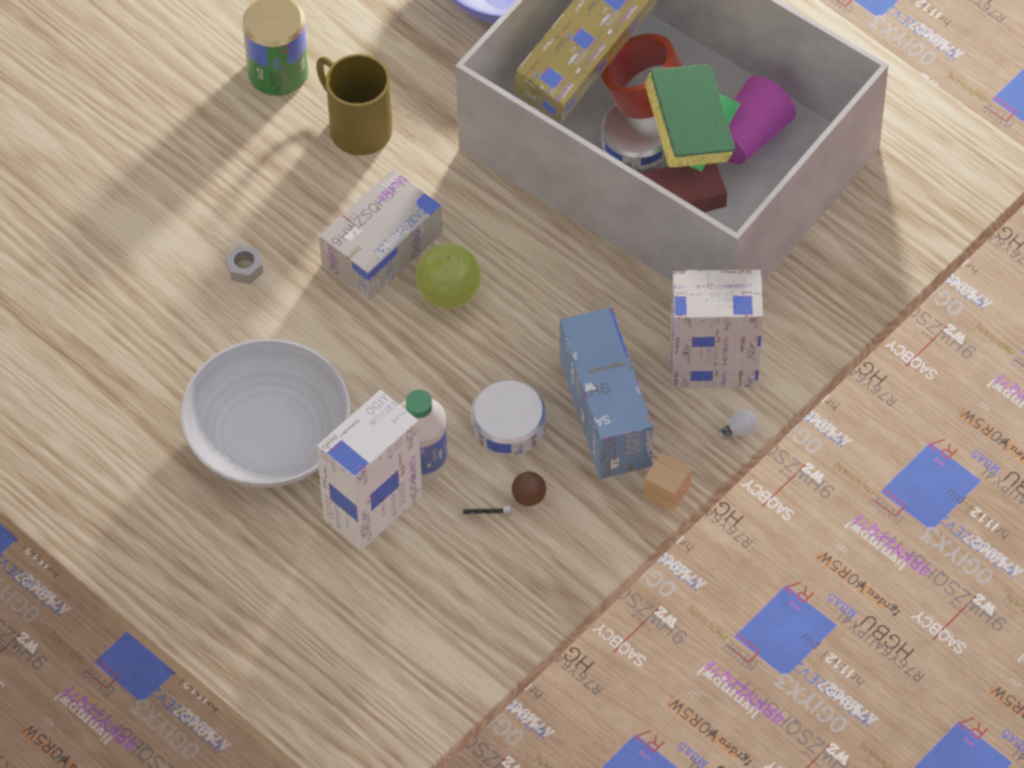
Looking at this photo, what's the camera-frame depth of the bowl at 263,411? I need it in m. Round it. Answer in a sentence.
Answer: I'd say 5.1 m.
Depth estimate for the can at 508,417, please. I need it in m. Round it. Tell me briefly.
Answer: Somewhere near 5.0 m.
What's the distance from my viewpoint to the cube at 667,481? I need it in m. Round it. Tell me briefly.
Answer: 5.0 m from the camera.
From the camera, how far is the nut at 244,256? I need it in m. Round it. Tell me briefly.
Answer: 5.2 m from the camera.
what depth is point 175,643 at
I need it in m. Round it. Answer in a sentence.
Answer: It's about 4.9 m away.
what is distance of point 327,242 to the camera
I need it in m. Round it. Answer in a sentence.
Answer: The depth is 5.1 m.
